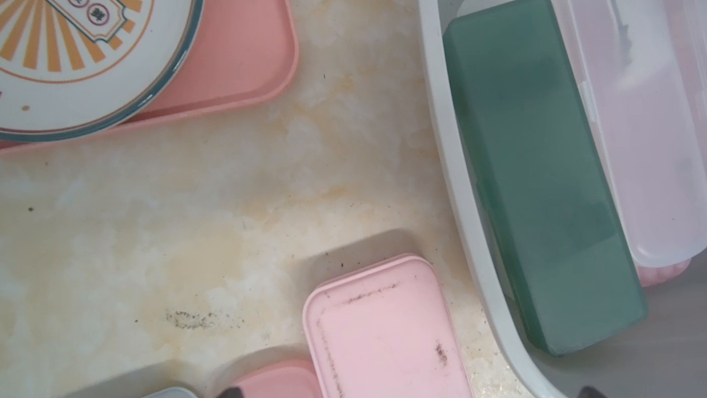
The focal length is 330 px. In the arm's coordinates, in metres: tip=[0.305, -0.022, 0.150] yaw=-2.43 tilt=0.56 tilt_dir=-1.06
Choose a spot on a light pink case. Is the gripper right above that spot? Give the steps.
Light pink case: at (391, 357)
Where the gripper would land: (376, 308)
Error right in the image ≈ 0.008 m
Error up in the image ≈ -0.028 m
Image right, in the arm's axes = (cos(yaw), sin(yaw)) = (cos(-2.43), sin(-2.43)) = (-0.757, -0.653)
Image up, in the arm's axes = (-sin(yaw), cos(yaw)) = (0.653, -0.757)
Move = error right × image right + error up × image up = 0.008 × (-0.757, -0.653) + (-0.028) × (0.653, -0.757) = (-0.024, 0.016) m
Goal = tip + move = (0.305, -0.022) + (-0.024, 0.016) = (0.281, -0.006) m
Length of the move = √((-0.024)² + 0.016²) = 0.029 m
Lined up (within 0.02 m)? 0.029 ≥ 0.02, so no
